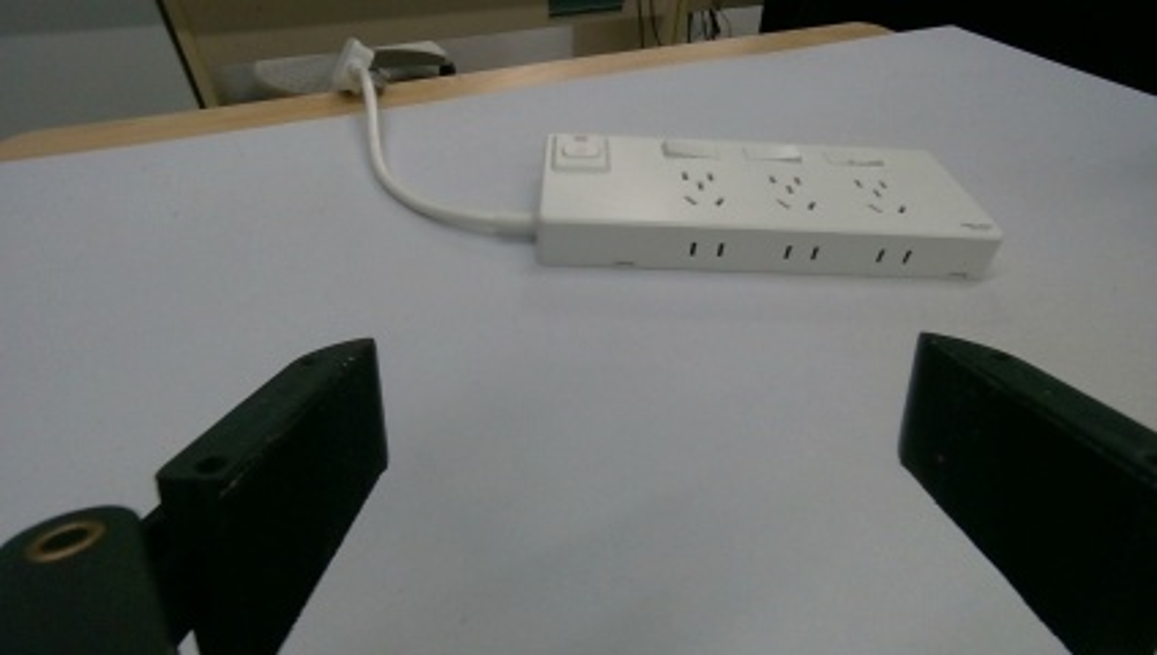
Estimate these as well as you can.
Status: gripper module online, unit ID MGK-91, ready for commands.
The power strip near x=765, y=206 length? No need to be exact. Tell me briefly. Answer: 8 inches.
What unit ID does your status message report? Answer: MGK-91
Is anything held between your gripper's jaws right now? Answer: No, nothing is.
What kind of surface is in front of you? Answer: It is a smooth, pale tabletop with a light wood-coloured edge.
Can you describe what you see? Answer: A white power strip with its cord trailing toward the far edge lies on a pale table, with your dark gripper jaws open in the foreground.
